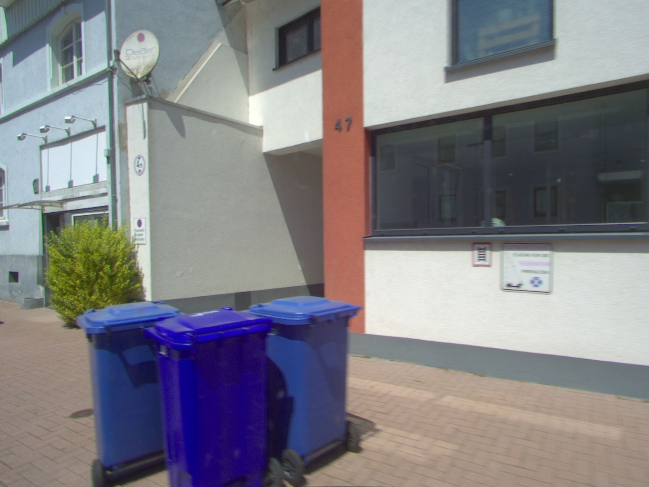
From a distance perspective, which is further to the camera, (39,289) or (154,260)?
(39,289)

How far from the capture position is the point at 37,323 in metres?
8.09

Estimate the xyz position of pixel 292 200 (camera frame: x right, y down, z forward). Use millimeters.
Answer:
(-841, -1115, 10854)

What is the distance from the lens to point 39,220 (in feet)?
34.0

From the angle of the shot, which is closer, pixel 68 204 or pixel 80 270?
pixel 80 270

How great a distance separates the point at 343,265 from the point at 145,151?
5034mm

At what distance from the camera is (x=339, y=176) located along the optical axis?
533cm

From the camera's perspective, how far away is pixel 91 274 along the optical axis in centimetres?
748

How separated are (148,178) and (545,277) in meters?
7.13

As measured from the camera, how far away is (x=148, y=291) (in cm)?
802

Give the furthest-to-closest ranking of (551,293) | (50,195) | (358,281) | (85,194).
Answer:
(50,195)
(85,194)
(358,281)
(551,293)

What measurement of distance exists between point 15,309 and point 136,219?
440 cm

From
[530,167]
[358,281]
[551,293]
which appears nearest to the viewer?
[551,293]

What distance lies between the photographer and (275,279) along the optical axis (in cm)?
1037

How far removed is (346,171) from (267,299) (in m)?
5.66

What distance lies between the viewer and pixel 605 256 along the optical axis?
3.64 meters

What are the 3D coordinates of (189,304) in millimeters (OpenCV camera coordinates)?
(-2834, 1245, 8530)

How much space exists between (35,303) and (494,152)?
10.9 metres

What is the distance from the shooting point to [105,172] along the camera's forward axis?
8.58 meters

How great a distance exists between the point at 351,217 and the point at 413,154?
6.52ft

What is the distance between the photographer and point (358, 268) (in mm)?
5161

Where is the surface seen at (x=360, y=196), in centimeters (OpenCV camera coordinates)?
(48, -59, 514)

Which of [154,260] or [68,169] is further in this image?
[68,169]
